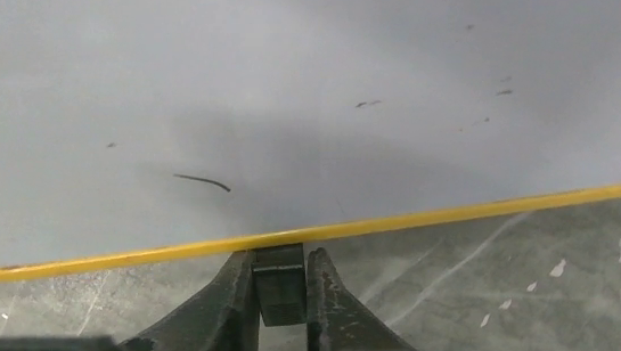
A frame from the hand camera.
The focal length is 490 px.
### Say the depth of the spot at (354, 253).
approx. 16.1 cm

### Depth to the spot at (376, 308), please.
approx. 16.2 cm

### Given the spot at (144, 247) and the spot at (197, 339), return the one farther from the camera.
the spot at (144, 247)

### does the camera sit more than 7 cm from the spot at (591, 275)
Yes or no?
yes

### What depth does the camera see the spot at (90, 299) at?
approx. 15.6 cm

### At what distance from the camera does the spot at (450, 228) appear?
approx. 16.1 cm

